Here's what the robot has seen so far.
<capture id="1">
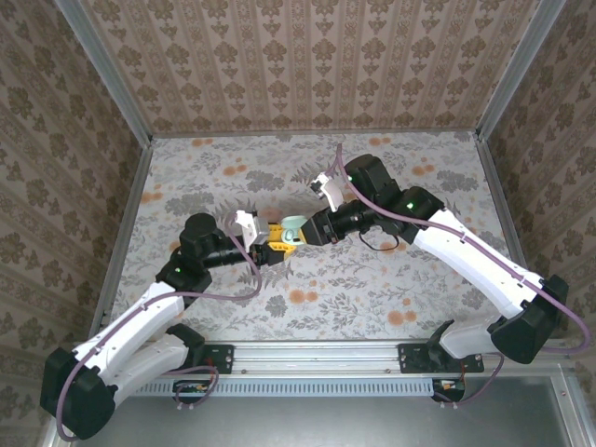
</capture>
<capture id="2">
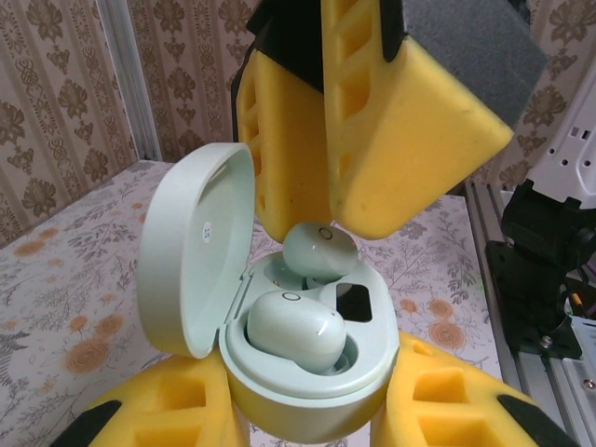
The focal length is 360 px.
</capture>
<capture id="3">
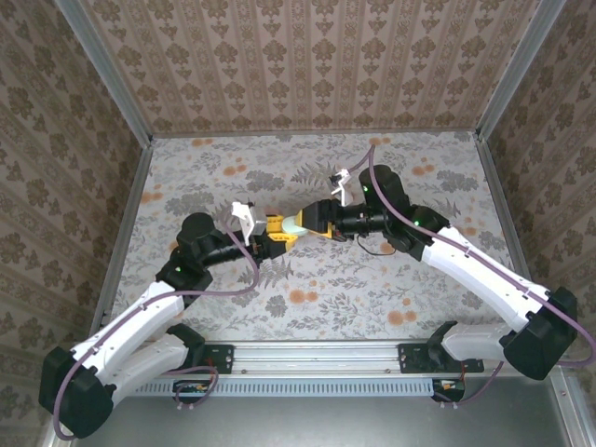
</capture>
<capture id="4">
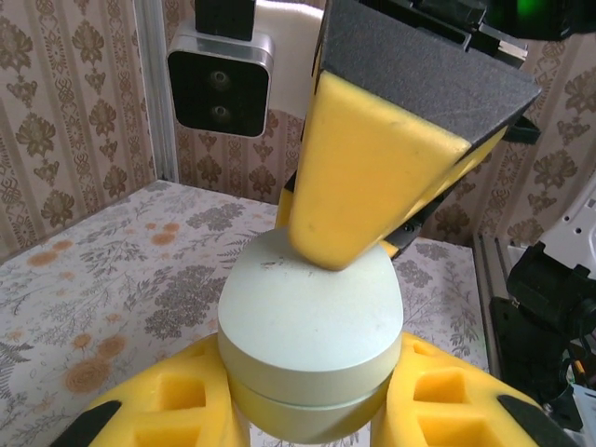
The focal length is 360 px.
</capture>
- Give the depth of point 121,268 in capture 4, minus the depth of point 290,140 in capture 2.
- 445 millimetres.
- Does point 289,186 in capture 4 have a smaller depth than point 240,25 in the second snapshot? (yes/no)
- Yes.
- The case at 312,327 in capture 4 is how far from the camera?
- 68 millimetres.
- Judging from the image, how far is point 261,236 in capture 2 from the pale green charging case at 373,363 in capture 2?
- 515 millimetres.
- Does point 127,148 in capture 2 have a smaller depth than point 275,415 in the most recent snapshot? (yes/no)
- No.
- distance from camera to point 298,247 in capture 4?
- 82 millimetres.
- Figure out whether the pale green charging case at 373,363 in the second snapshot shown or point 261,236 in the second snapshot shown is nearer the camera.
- The pale green charging case at 373,363 in the second snapshot shown.
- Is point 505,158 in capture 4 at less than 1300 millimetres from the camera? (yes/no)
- Yes.
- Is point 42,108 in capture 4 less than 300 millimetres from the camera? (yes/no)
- No.
